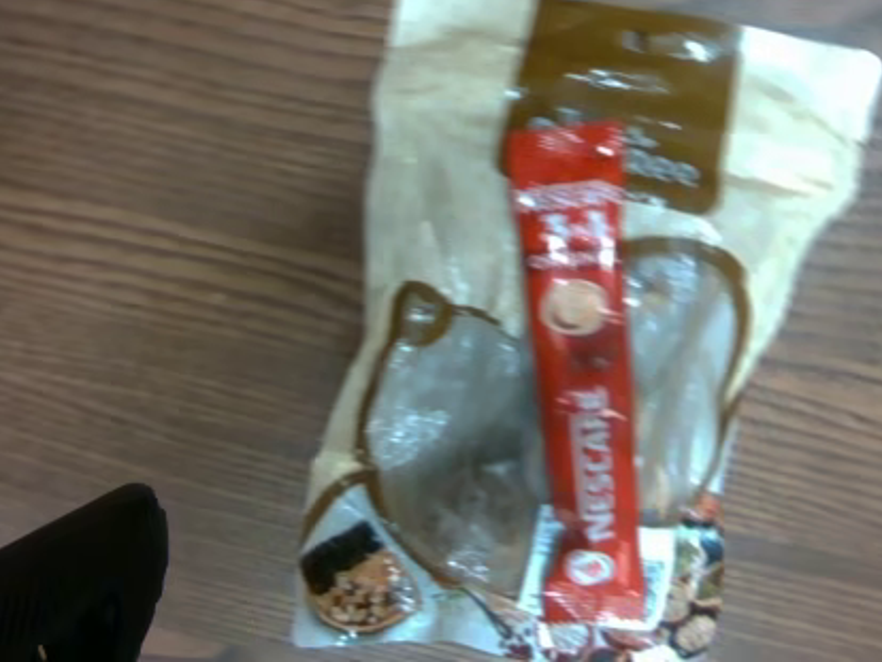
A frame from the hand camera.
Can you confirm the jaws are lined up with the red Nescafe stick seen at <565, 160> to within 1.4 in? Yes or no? yes
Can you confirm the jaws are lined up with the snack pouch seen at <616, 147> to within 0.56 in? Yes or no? no
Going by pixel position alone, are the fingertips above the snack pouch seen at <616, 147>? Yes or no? No.
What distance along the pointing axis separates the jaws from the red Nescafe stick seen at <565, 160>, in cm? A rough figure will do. 12 cm or so.
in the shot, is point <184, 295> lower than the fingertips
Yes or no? No.
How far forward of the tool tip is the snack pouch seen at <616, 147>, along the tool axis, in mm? 128 mm ahead.
